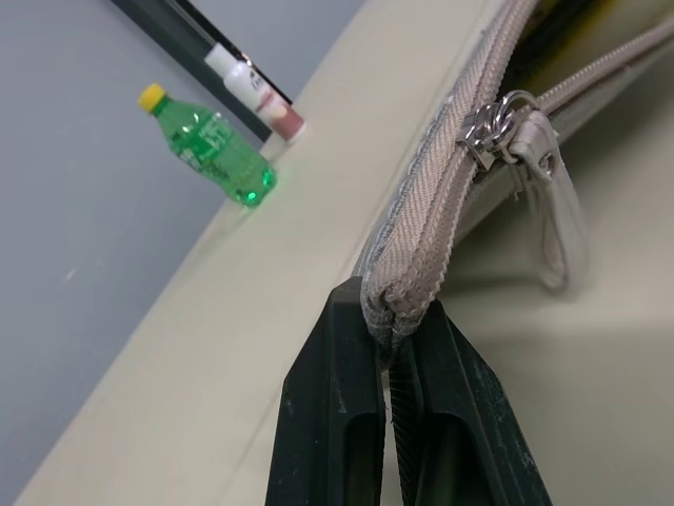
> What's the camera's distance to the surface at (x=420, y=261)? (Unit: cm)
Approximately 6.6 cm
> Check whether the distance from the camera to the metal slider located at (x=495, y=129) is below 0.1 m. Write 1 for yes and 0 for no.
1
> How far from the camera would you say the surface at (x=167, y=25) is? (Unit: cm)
Approximately 83.4 cm
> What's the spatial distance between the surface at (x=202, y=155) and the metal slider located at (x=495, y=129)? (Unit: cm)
Approximately 42.0 cm
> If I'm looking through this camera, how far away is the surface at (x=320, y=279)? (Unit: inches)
Approximately 10.8 in
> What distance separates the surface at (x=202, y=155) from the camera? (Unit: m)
Approximately 0.450 m
